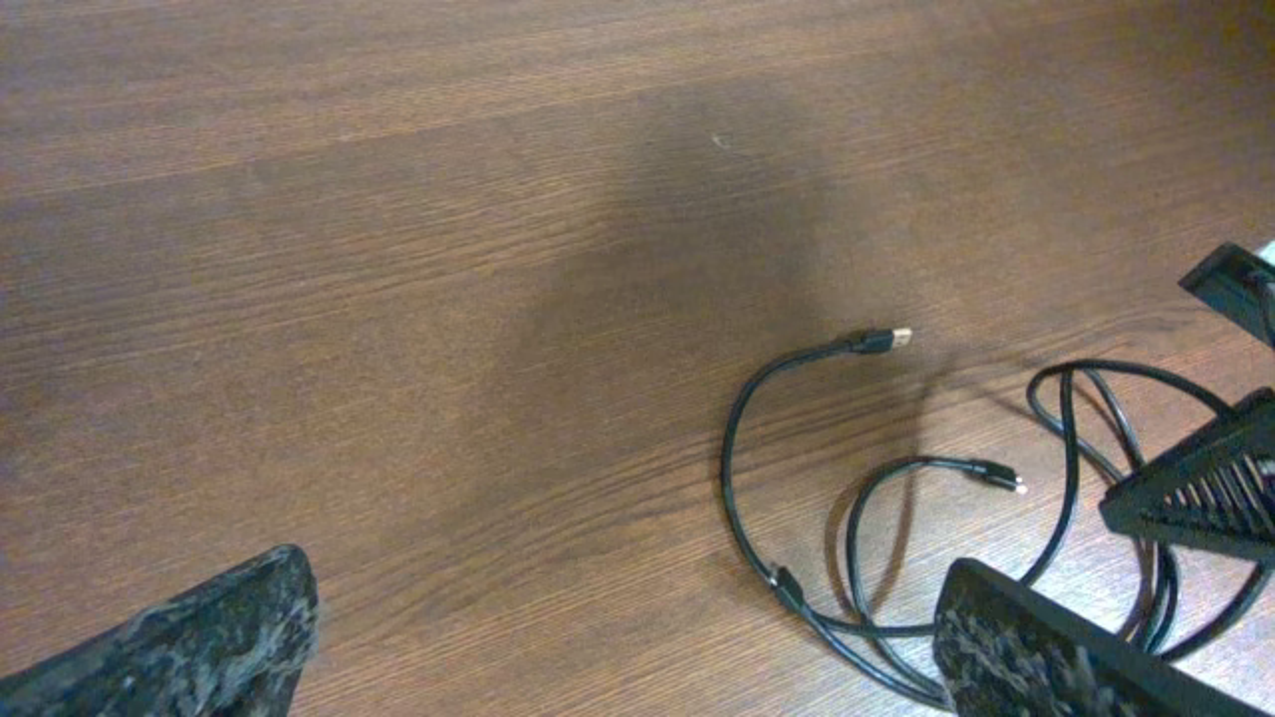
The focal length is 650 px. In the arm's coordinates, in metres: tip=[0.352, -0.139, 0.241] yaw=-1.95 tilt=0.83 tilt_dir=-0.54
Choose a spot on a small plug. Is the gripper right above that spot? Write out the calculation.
Small plug: at (989, 471)
Going straight down, the gripper lands at: (546, 598)
Gap right in the picture ≈ 0.266 m
Gap up in the picture ≈ 0.075 m
Picture right, in the arm's axes = (cos(yaw), sin(yaw)) = (cos(-1.95), sin(-1.95)) = (-0.370, -0.929)
Picture up, in the arm's axes = (-sin(yaw), cos(yaw)) = (0.929, -0.370)
Move = gap right × picture right + gap up × picture up = 0.266 × (-0.370, -0.929) + 0.075 × (0.929, -0.370) = (-0.029, -0.275) m
New position = tip + move = (0.352, -0.139) + (-0.029, -0.275) = (0.323, -0.414) m
Length of the move = √((-0.029)² + (-0.275)²) = 0.277 m
Lined up (within 0.02 m)? 0.277 ≥ 0.02, so no
